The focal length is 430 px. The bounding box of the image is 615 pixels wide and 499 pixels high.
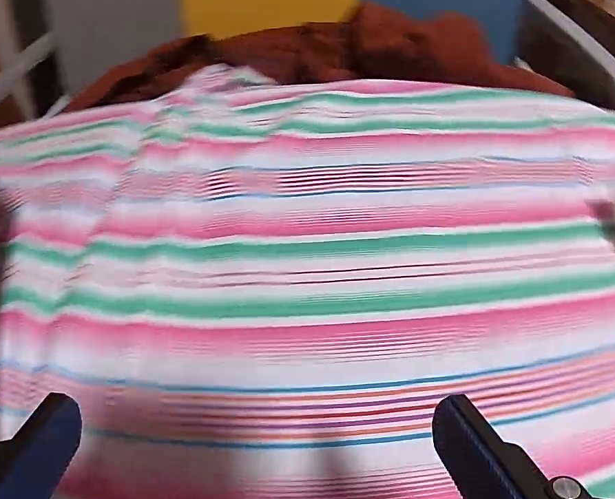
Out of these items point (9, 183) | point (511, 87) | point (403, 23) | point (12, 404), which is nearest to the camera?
point (12, 404)

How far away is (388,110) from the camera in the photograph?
377mm

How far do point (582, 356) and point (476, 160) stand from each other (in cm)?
17.9

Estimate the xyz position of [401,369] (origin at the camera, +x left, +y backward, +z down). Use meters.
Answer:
(-0.051, -0.216, 0.063)

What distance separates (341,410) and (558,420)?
121mm

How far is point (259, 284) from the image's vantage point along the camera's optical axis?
257 mm

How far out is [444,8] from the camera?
2.491ft

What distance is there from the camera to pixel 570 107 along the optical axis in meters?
0.369

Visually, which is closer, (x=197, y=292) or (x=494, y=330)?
(x=494, y=330)

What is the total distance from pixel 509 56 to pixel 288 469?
0.964 metres

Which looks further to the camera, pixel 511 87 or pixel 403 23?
pixel 403 23

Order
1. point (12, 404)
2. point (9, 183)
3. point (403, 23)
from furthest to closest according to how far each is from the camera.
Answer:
point (403, 23) > point (9, 183) > point (12, 404)

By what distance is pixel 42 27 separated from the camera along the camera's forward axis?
34.90 inches

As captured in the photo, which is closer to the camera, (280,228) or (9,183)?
(280,228)

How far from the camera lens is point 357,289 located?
0.829ft

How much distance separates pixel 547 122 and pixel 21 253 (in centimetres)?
48.9

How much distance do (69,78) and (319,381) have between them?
107.2 cm

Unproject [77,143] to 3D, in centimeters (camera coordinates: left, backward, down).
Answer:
(23.9, -39.1, -11.6)

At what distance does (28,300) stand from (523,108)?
47.0 cm

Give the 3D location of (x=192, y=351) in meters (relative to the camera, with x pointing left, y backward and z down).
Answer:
(0.064, -0.227, 0.057)

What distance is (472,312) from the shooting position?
237 mm

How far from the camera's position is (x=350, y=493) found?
0.174 m

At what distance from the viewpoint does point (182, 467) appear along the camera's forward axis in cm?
18.2
